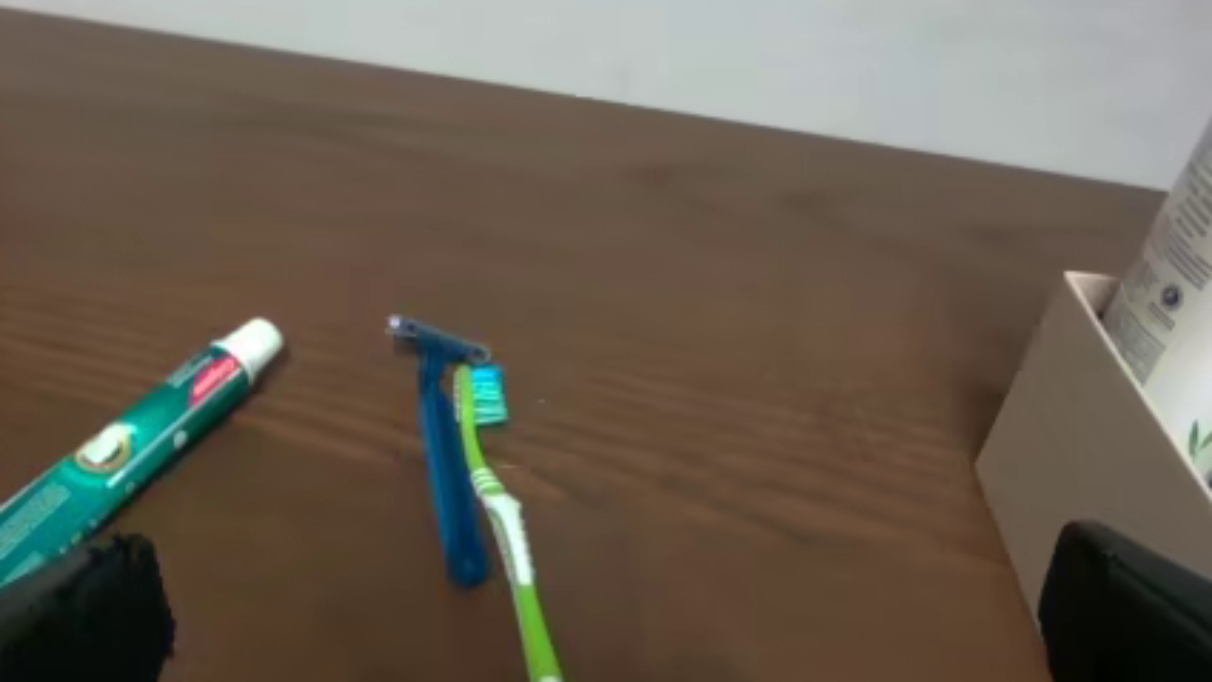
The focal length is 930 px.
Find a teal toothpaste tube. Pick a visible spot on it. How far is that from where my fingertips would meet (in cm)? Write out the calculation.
Where the fingertips would meet: at (573, 575), depth ≈ 9.5 cm
Teal toothpaste tube: at (67, 503), depth ≈ 28.2 cm
Forward = object depth − fingertip depth = 28.2 − 9.5 = 18.7 cm
Right of the fingertips ≈ -15.7 cm
Down from the fingertips ≈ 4.5 cm
Total distance = √(forward² + right² + down²) = √(18.7² + (-15.7)² + 4.5²) = 24.8 cm
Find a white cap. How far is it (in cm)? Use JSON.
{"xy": [255, 341], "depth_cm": 34.6}
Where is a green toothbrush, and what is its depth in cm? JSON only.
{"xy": [477, 378], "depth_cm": 35.9}
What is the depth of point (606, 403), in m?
0.368
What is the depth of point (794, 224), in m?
0.510
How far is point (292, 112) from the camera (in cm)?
56.0
